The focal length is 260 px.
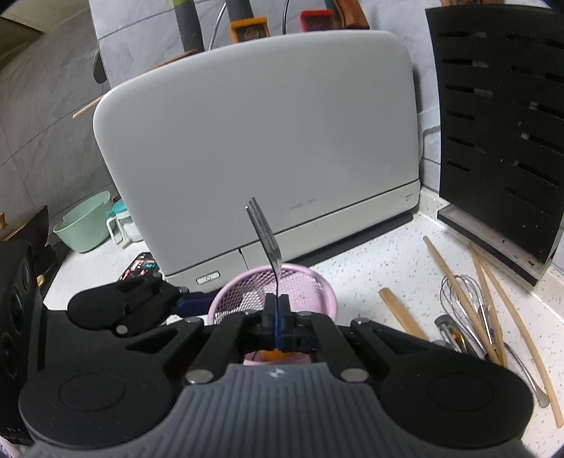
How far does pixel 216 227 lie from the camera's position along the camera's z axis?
27.9 centimetres

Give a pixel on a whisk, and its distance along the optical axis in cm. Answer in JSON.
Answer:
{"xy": [481, 310], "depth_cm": 20.1}

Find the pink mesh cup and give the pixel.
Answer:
(310, 282)

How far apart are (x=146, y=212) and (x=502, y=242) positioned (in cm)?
39.5

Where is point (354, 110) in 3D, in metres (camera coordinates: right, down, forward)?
(0.084, -0.144, 0.266)

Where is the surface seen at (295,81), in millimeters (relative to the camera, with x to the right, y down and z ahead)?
(16, -156, 232)

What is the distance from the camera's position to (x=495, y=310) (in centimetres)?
19.3

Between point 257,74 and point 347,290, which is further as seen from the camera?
point 347,290

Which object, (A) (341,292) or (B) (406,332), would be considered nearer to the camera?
(B) (406,332)

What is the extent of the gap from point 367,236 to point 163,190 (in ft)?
0.908

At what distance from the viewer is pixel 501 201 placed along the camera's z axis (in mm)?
191

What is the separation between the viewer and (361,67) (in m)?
0.242

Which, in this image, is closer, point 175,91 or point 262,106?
point 175,91

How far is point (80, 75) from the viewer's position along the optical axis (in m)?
0.549

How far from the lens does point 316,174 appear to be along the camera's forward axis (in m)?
0.291

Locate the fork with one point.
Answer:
[264, 233]

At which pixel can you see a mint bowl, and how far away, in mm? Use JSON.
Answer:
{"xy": [85, 226], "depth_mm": 528}

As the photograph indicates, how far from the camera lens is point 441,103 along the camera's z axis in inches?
8.48

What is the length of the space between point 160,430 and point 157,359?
0.027 meters

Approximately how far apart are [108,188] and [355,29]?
864mm

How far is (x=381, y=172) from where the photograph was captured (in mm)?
320
